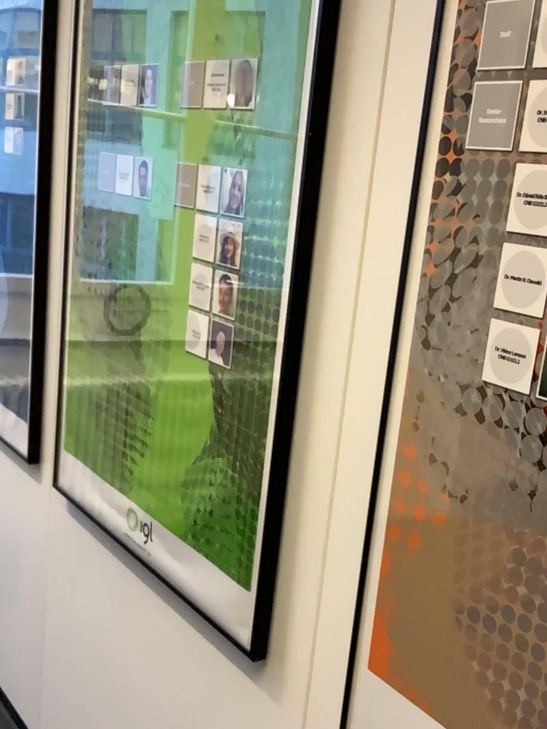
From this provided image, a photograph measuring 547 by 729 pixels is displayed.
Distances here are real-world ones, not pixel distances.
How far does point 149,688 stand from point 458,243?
1.25 meters

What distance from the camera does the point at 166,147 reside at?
1759 millimetres

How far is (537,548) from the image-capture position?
1.04 m

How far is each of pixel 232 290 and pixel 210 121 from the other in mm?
298

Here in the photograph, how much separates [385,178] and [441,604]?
58cm

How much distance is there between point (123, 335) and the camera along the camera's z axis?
194 cm

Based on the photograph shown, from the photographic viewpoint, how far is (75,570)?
2.26m

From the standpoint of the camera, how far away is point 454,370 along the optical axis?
1146 millimetres

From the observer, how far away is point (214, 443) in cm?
164

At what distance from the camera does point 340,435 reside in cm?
137

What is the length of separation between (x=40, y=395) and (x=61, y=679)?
731 mm

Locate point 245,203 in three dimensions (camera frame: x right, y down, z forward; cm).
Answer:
(-5, -26, 154)

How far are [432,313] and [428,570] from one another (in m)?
0.33

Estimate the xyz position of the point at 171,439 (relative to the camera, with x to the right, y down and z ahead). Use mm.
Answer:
(-194, 143, 1780)

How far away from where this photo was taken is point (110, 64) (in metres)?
1.95

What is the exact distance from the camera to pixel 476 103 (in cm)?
110

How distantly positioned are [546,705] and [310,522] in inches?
19.7

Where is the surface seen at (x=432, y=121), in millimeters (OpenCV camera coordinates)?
(199, -303, 1166)
